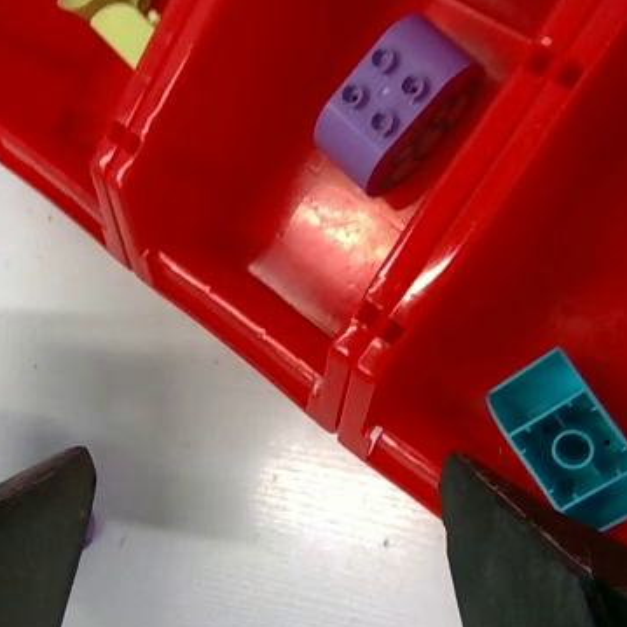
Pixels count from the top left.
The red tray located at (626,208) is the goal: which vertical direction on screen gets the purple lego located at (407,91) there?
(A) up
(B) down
B
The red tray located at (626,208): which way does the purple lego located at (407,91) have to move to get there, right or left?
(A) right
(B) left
A
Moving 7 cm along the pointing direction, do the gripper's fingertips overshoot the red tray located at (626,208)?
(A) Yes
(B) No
B
